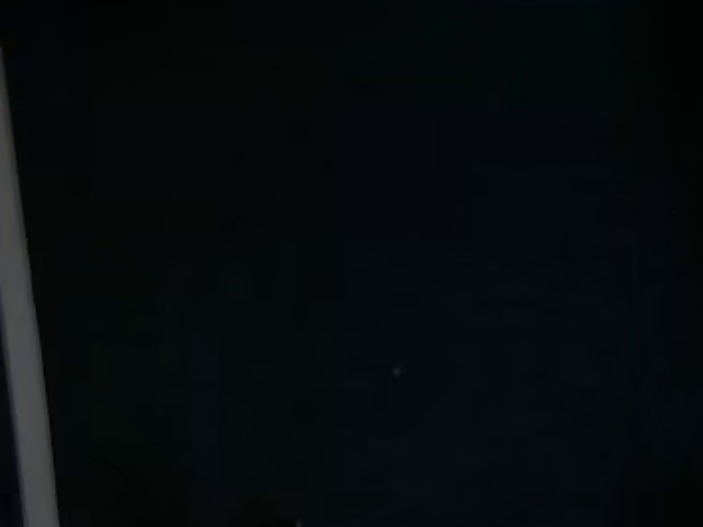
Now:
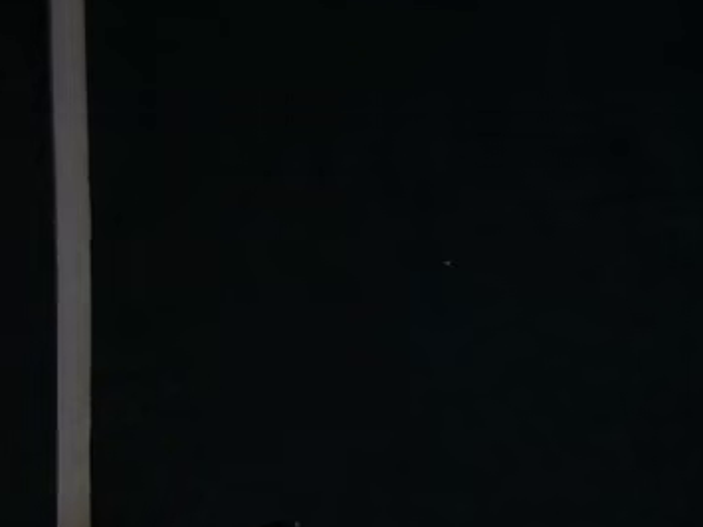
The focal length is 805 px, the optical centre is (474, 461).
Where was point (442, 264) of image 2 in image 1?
[383, 385]
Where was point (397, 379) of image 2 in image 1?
[348, 505]
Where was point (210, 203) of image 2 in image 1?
[150, 337]
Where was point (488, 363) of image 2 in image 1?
[437, 483]
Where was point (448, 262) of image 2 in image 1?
[389, 383]
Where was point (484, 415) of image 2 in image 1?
out of view
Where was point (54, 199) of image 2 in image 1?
out of view
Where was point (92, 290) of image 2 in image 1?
[44, 434]
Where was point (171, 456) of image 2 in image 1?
out of view
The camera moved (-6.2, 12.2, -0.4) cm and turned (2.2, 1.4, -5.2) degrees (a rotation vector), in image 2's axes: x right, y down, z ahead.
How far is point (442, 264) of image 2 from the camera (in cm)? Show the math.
Same point in image 1: (383, 385)
Lens distortion: small
With the camera's turn undone = (383, 385) rotated by (-2.2, -1.4, 5.2) degrees = (369, 407)
Shift in y = 407 - 264 = 143 px
Pixels from centre = 407 - 461 = -54 px
Depth = (focal length * move down - pixels from centre * move ahead) / shift = (805 * 12.2 - (-54) * (-0.4)) / 143 = (9821 - 21.6) / 143 = 9799.4 / 143 = 68.5 cm
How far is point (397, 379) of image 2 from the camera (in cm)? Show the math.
Same point in image 1: (348, 505)
Lens distortion: small
With the camera's turn undone = (348, 505) rotated by (-2.2, -1.4, 5.2) degrees = (323, 524)
Shift in y = 524 - 379 = 145 px
Pixels from centre = 524 - 461 = 63 px
Depth = (focal length * move down - pixels from centre * move ahead) / shift = (805 * 12.2 - 63 * (-0.4)) / 145 = (9821 - (-25.2)) / 145 = 9846.2 / 145 = 67.9 cm
